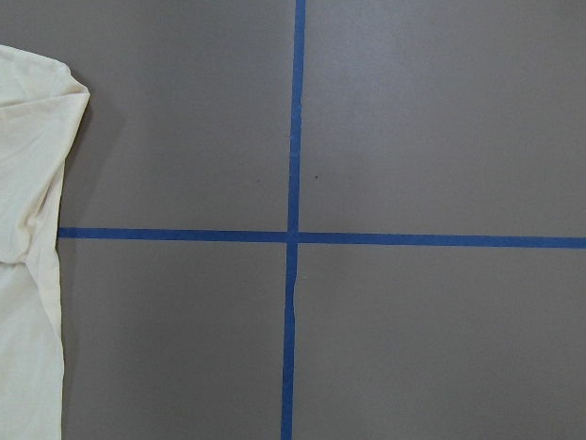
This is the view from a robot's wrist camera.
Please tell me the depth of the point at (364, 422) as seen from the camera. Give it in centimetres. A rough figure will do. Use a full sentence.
The point at (364, 422) lies at roughly 38 cm from the camera.
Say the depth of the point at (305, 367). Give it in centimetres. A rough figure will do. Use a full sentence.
The z-distance from the camera to the point at (305, 367) is 39 cm.
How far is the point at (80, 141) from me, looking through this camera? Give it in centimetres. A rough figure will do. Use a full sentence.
Relative to the camera, the point at (80, 141) sits at a depth of 42 cm.
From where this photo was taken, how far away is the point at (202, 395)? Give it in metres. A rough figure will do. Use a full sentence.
Measured from the camera, the point at (202, 395) is 0.39 m away.
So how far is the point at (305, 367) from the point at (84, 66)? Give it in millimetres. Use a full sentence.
In the real scene, the point at (305, 367) and the point at (84, 66) are separated by 357 mm, point to point.
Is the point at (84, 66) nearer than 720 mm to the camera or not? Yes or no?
yes
